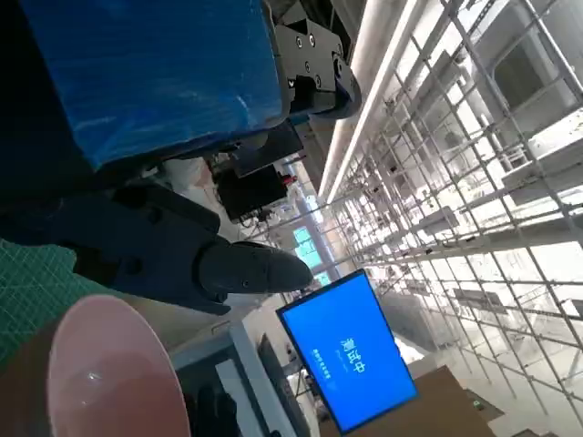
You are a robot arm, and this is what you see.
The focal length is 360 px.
Input: Please tell me the depth of the spot at pixel <332, 352> as seen from the camera. Use a full sentence.
Output: Along the camera's viewing axis, the spot at pixel <332, 352> is 1.19 m out.
Input: Please tell me the depth of the spot at pixel <15, 250> as seen from the camera. Use a full sentence.
Output: Along the camera's viewing axis, the spot at pixel <15, 250> is 0.37 m out.
Input: Please tell me the depth of the spot at pixel <346, 298> as seen from the camera. Use a full sentence.
Output: Along the camera's viewing axis, the spot at pixel <346, 298> is 1.21 m out.
Input: Please tell me the depth of the spot at pixel <396, 369> as seen from the camera. Use a full sentence.
Output: Along the camera's viewing axis, the spot at pixel <396, 369> is 1.23 m out.
Input: Please tell me the depth of the spot at pixel <371, 332> as seen from the camera. Use a full sentence.
Output: Along the camera's viewing axis, the spot at pixel <371, 332> is 1.22 m out.
Input: Please tell me the depth of the spot at pixel <331, 309> as seen from the camera. Use a full sentence.
Output: Along the camera's viewing axis, the spot at pixel <331, 309> is 1.20 m out.
